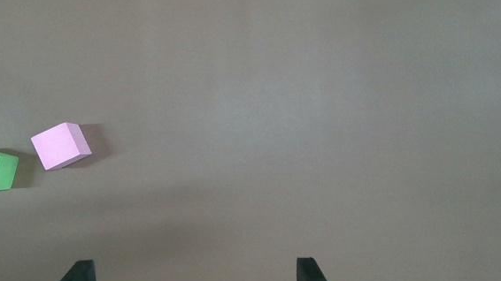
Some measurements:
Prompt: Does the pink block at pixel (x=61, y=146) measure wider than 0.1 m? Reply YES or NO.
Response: NO

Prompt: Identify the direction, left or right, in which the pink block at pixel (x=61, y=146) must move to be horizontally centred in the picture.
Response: right

